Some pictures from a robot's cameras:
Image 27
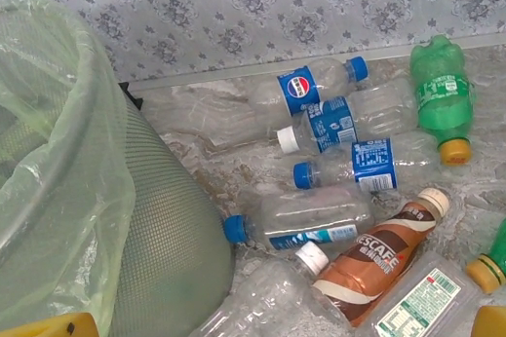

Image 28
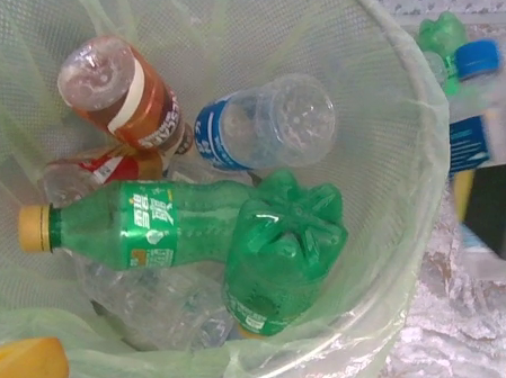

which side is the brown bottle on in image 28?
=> left
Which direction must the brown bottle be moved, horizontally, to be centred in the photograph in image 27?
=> left
